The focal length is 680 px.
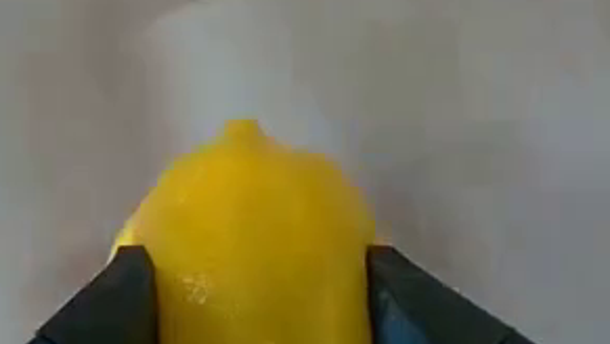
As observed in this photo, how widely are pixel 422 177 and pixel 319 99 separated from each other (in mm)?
28

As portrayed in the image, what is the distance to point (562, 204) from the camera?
14.5 cm

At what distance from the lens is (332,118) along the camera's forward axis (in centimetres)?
15.2

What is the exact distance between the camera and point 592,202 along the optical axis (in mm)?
145

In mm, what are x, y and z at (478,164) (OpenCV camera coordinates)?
(35, -2, 148)

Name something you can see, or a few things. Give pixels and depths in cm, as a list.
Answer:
- yellow lemon (258, 317): 8.9 cm

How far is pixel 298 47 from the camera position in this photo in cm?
15.9

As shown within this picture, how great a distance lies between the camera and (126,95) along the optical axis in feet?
0.512

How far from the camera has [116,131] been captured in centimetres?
15.3

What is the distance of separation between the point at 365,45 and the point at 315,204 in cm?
6.9

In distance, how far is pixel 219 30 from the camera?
0.161 meters

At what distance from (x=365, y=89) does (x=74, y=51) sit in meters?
0.071

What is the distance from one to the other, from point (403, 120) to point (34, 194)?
0.276 ft

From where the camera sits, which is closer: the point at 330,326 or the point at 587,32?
the point at 330,326

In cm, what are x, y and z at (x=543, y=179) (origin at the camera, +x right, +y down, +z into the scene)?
(4.8, 0.1, 14.7)

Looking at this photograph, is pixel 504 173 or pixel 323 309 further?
pixel 504 173

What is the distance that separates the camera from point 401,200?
146 mm
